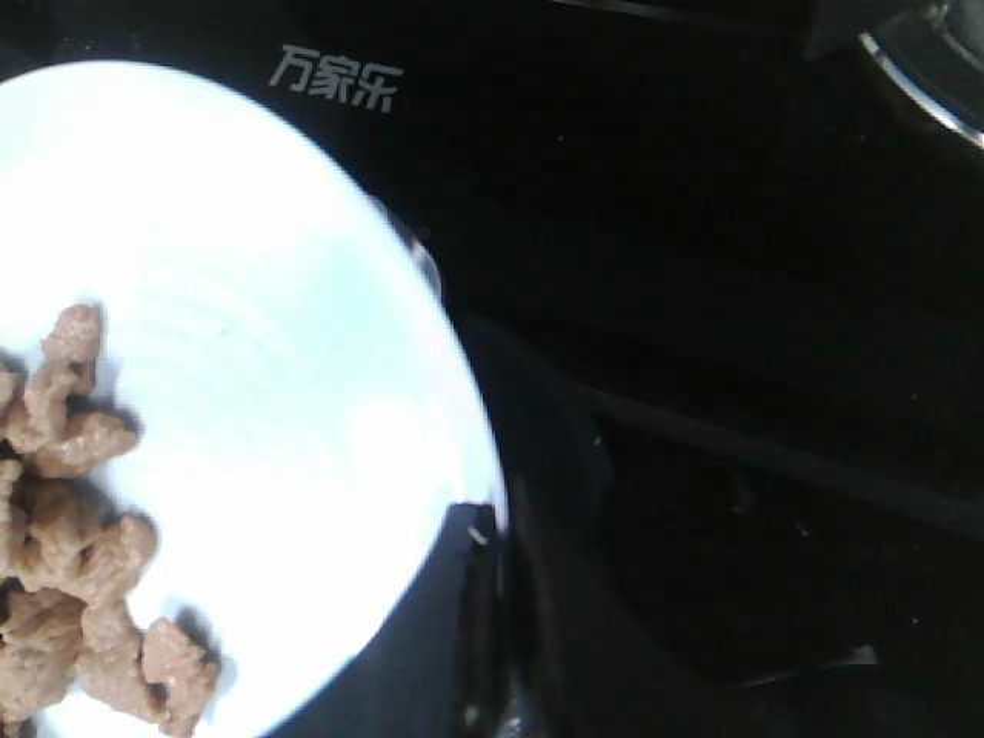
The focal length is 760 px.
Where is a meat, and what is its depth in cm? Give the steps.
Location: (176, 664)
Endpoints: (142, 664), (209, 699)
Apparent size = √((209 - 142)² + (699 - 664)²) = 76 px
Actual size ≈ 1.7 cm
Depth = focal length · actual size / apparent size = 760 · 1.7 / 76 = 17.0 cm
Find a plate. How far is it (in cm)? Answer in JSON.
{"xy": [285, 360], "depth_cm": 15.2}
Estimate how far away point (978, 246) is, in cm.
19.0
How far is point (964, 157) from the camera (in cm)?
19.4
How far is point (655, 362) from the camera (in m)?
0.205
